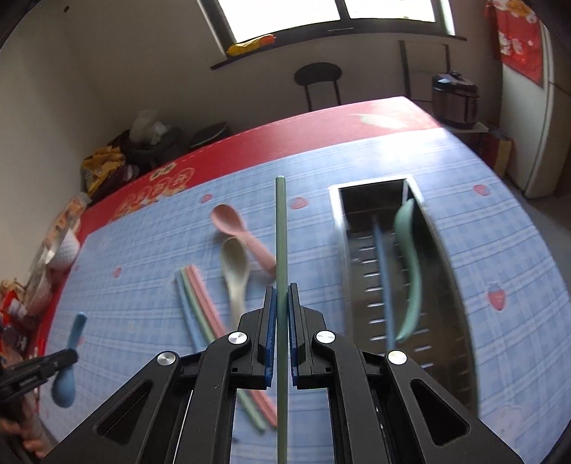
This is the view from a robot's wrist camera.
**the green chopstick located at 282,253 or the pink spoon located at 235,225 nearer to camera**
the green chopstick

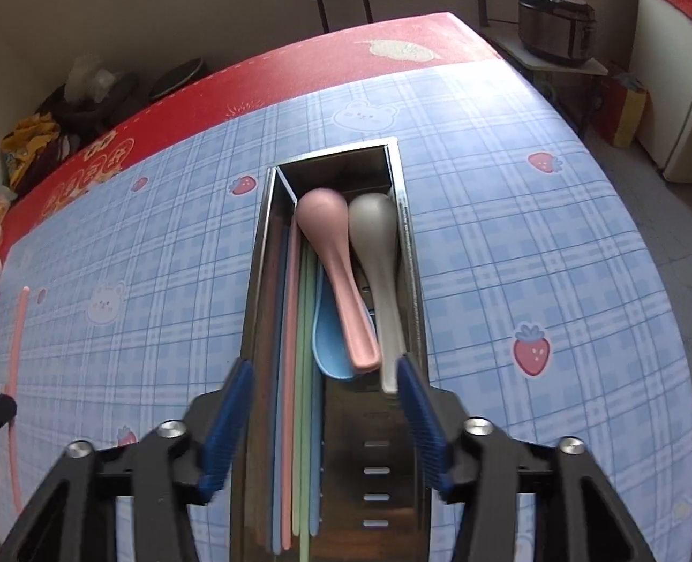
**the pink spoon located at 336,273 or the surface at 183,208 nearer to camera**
the pink spoon located at 336,273

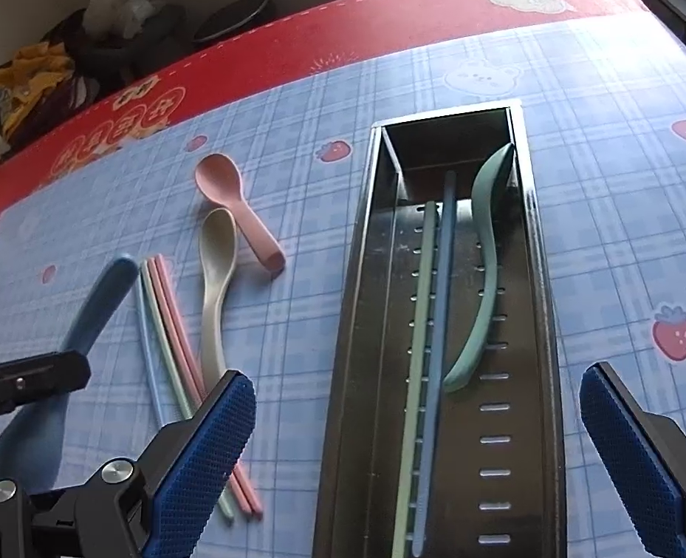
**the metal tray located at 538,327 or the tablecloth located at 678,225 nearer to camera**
the metal tray

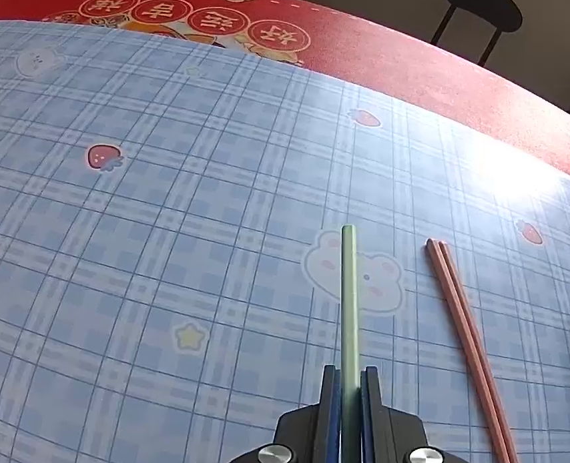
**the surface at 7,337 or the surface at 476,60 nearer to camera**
the surface at 7,337

